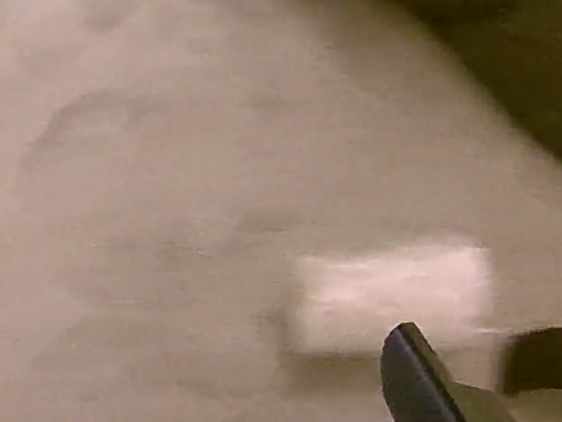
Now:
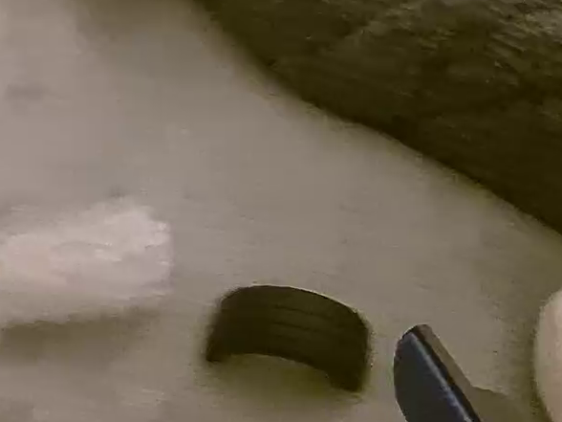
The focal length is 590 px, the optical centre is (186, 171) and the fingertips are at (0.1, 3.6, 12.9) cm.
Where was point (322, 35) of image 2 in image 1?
out of view
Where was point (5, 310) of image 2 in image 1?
[323, 339]
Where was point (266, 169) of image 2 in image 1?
[530, 217]
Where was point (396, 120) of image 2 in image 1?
out of view
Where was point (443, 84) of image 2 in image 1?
out of view
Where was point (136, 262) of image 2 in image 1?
[470, 300]
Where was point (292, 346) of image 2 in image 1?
out of view
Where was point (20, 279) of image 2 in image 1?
[353, 311]
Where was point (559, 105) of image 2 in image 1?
out of view
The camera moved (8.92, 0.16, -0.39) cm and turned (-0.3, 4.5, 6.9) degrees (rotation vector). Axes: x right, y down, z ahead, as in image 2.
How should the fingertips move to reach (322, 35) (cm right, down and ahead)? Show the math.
Same point in image 1: out of view, so can't triangulate
Depth ≈ 21.9 cm
Right of the camera ≈ 5.2 cm
Down from the camera ≈ -5.2 cm
Offset = (right, down, depth) - fingertips = (5.2, -5.2, 21.9) - (0.1, 3.6, 12.9) = (5.1, -8.8, 9.0) cm
Between the fingers? no
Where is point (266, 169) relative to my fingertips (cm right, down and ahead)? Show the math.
Same point in image 1: (530, 217)
Lens distortion: too large to triangulate
Depth ≈ 21.3 cm
Right of the camera = (x - centre x) · depth / focal length = (266 - 186) · 21.3 / 590 = 2.9 cm
Down from the camera = (y - centre y) · depth / focal length = (169 - 171) · 21.3 / 590 = -0.1 cm
Offset = (right, down, depth) - fingertips = (2.9, -0.1, 21.3) - (0.1, 3.6, 12.9) = (2.8, -3.7, 8.4) cm
Between the fingers? no
